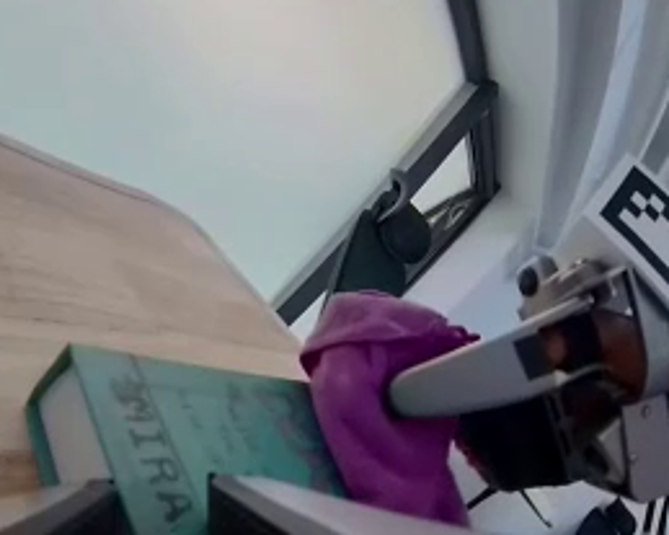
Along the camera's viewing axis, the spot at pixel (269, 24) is 0.835 m out.
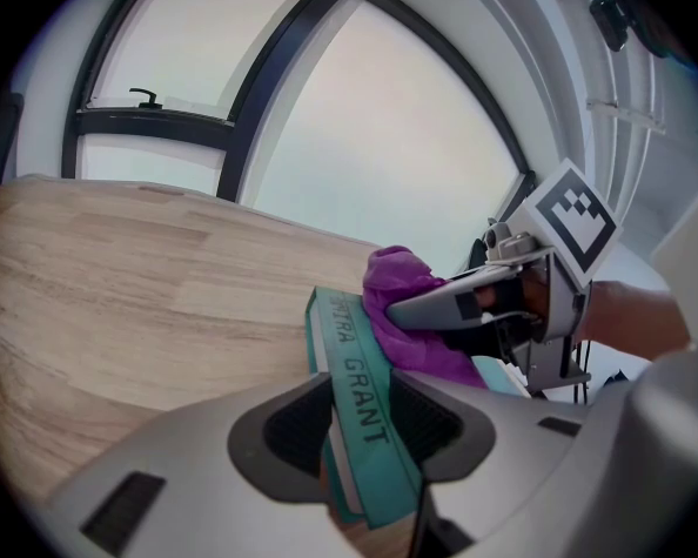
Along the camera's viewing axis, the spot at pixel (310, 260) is 0.288 m out.
